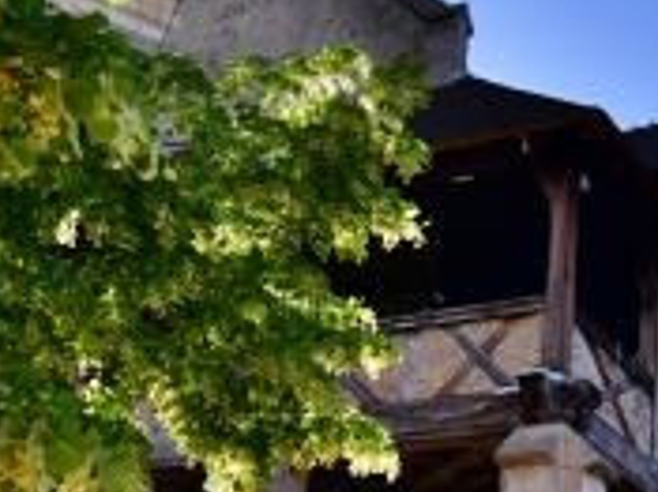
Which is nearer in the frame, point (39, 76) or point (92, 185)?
point (39, 76)

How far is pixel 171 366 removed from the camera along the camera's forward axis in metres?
5.45

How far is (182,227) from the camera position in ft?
17.2

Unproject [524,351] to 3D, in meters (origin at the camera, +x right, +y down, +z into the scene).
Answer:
(1.40, 0.75, 8.78)

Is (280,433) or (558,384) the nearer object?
(280,433)

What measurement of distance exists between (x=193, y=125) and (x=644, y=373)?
5.78 m

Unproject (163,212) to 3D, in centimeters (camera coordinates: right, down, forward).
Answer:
(-63, -12, 522)

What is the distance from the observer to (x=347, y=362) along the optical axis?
5.57 metres

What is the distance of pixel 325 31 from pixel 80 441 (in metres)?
10.6

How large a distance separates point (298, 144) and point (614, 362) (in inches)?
185

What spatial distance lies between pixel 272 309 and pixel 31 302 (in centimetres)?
93

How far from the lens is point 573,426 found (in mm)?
8277

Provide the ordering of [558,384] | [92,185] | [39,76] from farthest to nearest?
[558,384] > [92,185] > [39,76]

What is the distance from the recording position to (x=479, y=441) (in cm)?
886

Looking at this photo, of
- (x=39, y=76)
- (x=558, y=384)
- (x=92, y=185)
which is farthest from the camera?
(x=558, y=384)

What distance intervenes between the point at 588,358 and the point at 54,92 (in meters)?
5.76

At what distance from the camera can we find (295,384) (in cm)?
545

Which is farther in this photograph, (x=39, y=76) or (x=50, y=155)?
(x=50, y=155)

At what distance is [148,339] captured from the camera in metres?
5.46

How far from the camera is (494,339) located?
29.6 ft

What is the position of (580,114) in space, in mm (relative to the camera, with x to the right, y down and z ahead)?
(1751, -908, 8595)

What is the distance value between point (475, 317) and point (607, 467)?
4.89ft

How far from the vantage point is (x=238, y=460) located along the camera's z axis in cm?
565
